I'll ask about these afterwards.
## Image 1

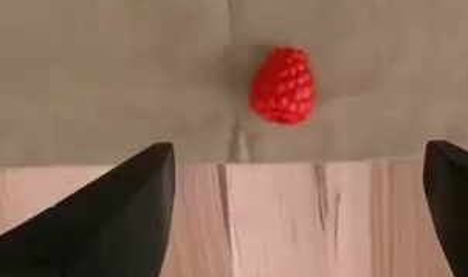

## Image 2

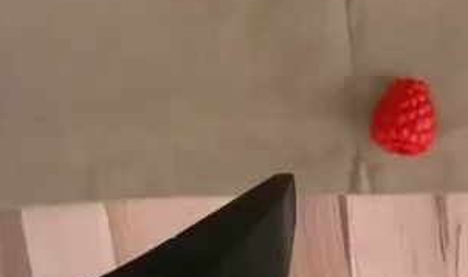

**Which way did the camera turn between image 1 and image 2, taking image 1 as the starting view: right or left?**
Left

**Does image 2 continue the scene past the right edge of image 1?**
No

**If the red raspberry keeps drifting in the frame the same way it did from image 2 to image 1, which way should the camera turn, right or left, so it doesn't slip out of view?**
Left

